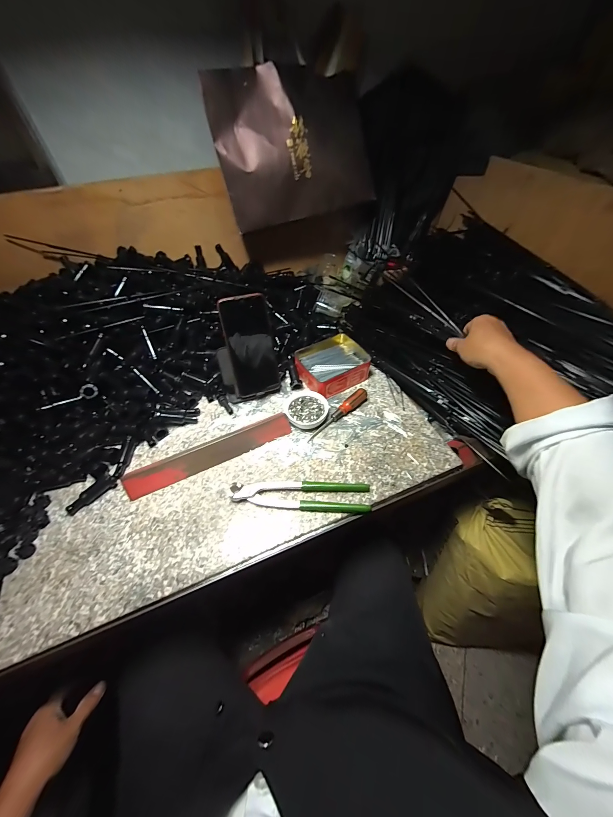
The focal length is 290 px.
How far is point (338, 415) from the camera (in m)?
0.49
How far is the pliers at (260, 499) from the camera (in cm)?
41.6
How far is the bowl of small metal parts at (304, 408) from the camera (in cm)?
50.8
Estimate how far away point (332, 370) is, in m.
0.54
